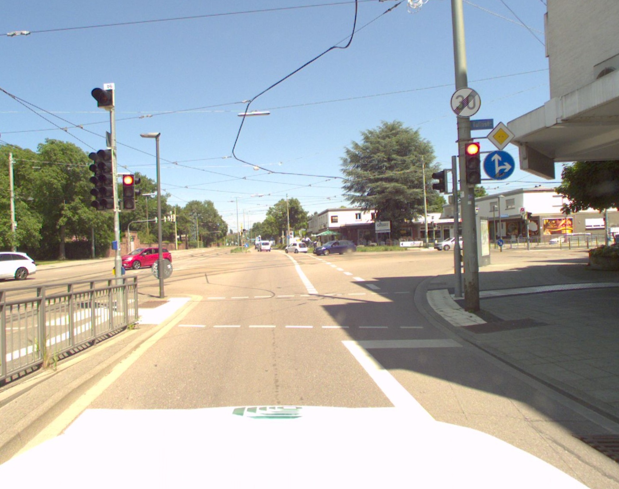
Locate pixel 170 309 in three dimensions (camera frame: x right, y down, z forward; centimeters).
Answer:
(-333, 152, 987)

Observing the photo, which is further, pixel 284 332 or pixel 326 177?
pixel 326 177

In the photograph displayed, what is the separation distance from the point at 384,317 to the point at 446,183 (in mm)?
4233

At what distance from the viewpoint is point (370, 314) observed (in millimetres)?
9167

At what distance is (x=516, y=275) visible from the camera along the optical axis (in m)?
15.0

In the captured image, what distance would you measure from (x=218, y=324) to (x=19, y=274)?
17.4m

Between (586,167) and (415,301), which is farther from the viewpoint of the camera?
(586,167)

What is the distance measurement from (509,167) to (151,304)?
8.65m

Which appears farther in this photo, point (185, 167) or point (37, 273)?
point (185, 167)

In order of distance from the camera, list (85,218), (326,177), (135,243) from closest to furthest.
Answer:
1. (326,177)
2. (85,218)
3. (135,243)

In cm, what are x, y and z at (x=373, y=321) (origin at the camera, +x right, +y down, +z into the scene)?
(116, 146, 843)

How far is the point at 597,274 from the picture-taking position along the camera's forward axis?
1384 cm

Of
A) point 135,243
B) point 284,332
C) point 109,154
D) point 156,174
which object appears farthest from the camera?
point 135,243

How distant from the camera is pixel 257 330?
24.6 feet

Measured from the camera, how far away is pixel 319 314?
9181mm

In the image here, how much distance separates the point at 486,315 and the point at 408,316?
1405 mm

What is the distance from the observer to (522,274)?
15360 millimetres

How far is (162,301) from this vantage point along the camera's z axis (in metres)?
11.3

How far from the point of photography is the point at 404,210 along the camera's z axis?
65.9 m

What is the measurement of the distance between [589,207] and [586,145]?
7538mm

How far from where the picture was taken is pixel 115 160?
9435 millimetres

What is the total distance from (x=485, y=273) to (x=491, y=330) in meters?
9.71

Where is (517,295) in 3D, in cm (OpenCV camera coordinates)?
(475, 117, 1067)
